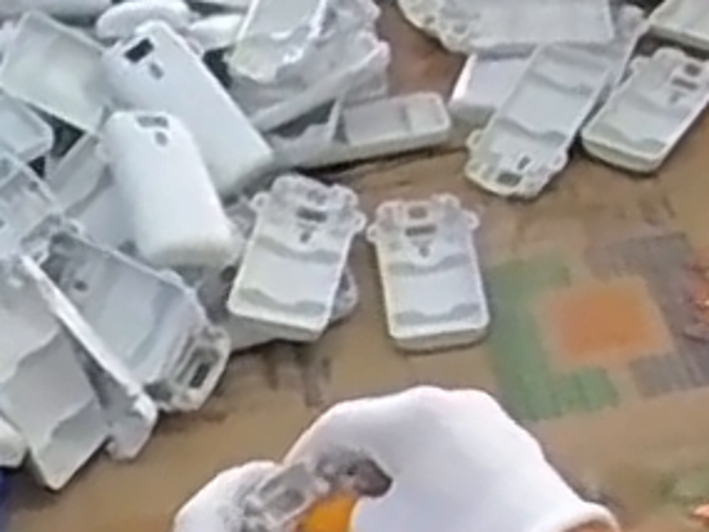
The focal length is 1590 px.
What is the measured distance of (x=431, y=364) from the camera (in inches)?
27.76

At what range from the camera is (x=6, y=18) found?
0.792 metres

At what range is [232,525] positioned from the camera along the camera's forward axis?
0.569 metres

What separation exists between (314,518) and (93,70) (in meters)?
0.281

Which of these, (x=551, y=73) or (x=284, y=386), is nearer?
(x=284, y=386)

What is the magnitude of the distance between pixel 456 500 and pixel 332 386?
0.555 ft

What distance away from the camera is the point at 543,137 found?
2.594ft

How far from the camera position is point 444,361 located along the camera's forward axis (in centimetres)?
70.4

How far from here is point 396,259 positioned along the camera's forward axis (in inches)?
29.37

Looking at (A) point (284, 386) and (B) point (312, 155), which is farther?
(B) point (312, 155)

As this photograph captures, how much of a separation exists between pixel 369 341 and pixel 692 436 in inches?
5.87

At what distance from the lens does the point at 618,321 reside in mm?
712

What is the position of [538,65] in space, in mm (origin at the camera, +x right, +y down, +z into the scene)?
(94, -102, 813)

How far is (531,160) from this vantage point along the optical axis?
78.4 centimetres

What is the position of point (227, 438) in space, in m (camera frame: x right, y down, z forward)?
(-0.054, 0.074, 0.687)

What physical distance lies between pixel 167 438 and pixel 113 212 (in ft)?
0.372

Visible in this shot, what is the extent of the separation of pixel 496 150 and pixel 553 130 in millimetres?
30

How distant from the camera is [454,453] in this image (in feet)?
1.793

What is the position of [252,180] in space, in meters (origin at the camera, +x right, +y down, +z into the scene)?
(-0.048, -0.041, 0.770)

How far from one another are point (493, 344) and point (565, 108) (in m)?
0.157
